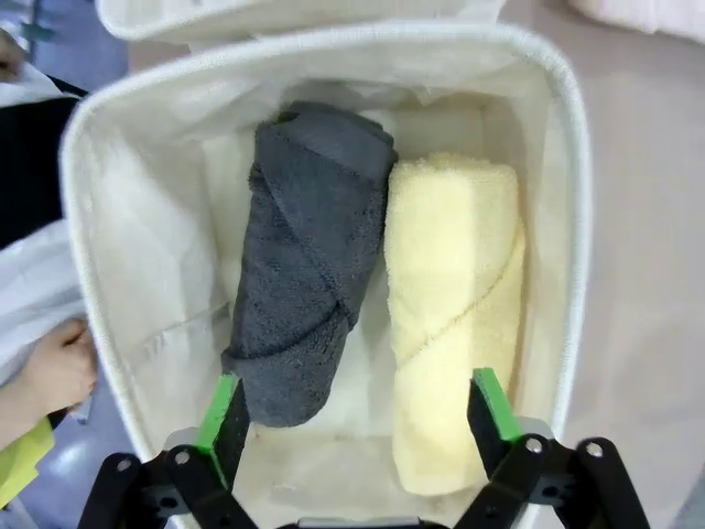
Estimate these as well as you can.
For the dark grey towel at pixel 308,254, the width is 3.0 inches.
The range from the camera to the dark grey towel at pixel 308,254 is 8.6 inches.
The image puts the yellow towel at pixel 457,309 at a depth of 8.2 inches.
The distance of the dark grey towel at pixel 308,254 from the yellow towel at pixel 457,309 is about 3.4 inches.
